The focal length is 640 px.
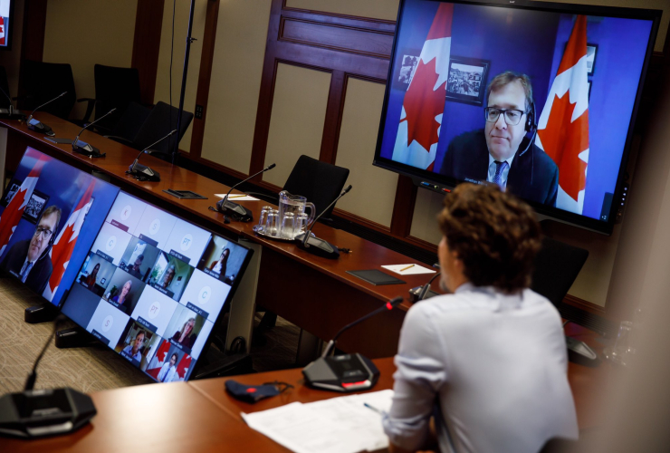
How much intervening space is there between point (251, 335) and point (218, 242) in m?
0.48

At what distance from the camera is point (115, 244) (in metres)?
2.98

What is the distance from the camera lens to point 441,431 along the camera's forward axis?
1.30m

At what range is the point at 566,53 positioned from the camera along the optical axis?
389cm

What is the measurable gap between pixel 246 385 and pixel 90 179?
6.82ft

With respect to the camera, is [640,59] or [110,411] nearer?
[110,411]

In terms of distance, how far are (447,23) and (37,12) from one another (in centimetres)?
440

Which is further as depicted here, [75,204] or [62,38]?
[62,38]

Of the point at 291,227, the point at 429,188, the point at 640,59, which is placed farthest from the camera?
the point at 429,188

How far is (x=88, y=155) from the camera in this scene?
4012 millimetres

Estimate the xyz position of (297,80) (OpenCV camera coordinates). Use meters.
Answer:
(-0.35, -1.36, 5.91)

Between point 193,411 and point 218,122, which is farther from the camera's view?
point 218,122

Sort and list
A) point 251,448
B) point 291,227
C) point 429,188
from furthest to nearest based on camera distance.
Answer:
point 429,188 → point 291,227 → point 251,448

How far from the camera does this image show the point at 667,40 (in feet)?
12.2

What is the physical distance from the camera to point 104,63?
7.27 meters

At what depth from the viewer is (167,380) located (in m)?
2.51

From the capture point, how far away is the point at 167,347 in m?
2.59

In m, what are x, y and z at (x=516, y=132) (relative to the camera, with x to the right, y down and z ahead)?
(1.19, -0.61, 4.15)

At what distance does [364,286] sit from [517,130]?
2184mm

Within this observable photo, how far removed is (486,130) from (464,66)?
494mm

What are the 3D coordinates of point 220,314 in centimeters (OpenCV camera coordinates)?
(-44, 34, 244)

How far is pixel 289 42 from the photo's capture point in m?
5.94

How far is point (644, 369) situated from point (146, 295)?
2560 mm
